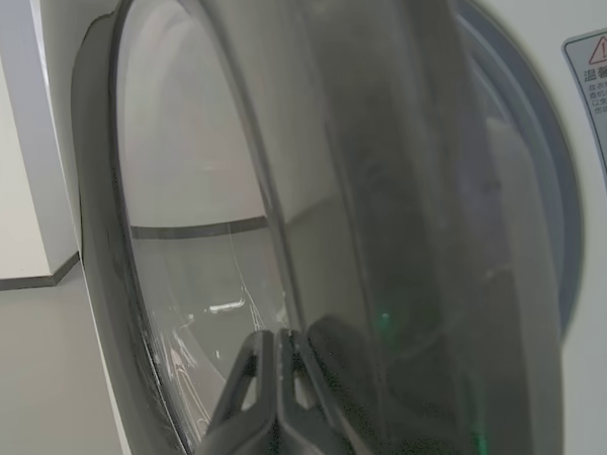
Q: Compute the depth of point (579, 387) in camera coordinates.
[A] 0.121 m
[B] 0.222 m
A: [B]
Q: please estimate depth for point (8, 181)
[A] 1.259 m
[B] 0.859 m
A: [A]
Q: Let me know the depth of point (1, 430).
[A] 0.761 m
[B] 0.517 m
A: [A]
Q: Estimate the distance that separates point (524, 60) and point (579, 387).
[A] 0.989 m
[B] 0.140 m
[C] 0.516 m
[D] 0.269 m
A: [B]
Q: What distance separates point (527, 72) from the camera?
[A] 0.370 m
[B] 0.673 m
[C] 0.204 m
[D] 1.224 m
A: [C]
